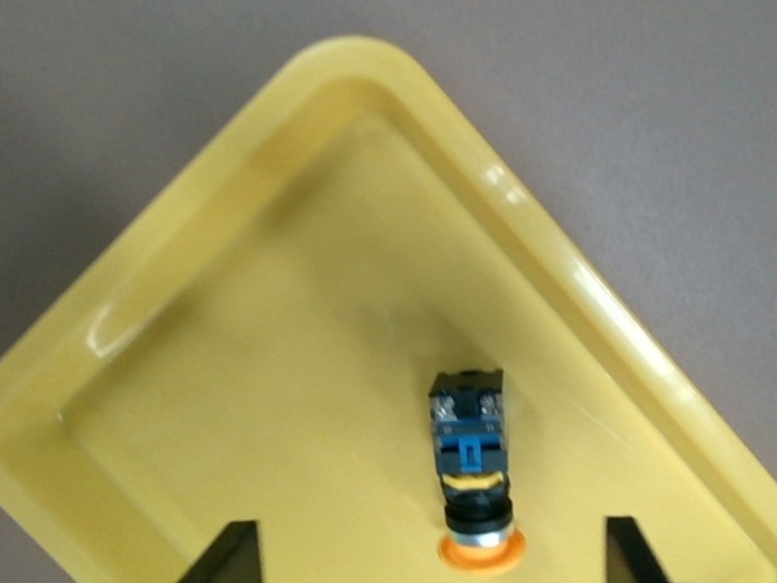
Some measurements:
how do i move the hand so it points straight at the yellow tray at (240, 363), left/right and up/down Move 9.4 cm left and 2.4 cm up to align with the yellow tray at (240, 363).
How deep is the yellow tray at (240, 363) relative to the fingertips, in the gripper's pointing direction? Around 11.3 cm forward.
